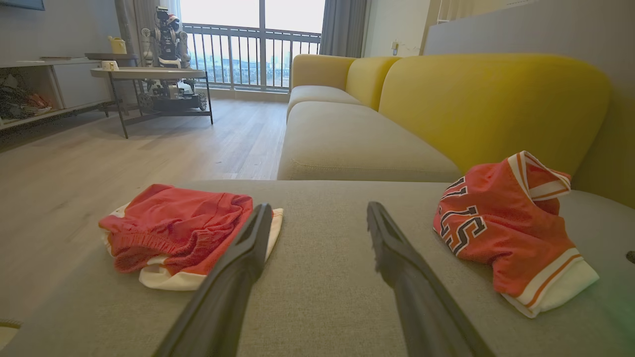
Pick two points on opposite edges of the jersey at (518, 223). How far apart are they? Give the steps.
Real size ≈ 18.3 cm
Edges: (473, 167), (574, 294)
Size in the image = √((574 − 473)² + (294 − 167)²) = 162 px
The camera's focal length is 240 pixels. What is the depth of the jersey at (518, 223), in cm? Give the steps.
Depth = focal length × real size / size in the image = 240 × 18.3 / 162 = 27.1 cm
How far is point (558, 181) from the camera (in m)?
0.29
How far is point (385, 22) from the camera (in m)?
2.44
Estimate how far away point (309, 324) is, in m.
0.23
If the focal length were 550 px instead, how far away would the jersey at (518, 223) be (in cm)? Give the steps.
Depth = focal length × real size / size in the image = 550 × 18.3 / 162 = 62.1 cm
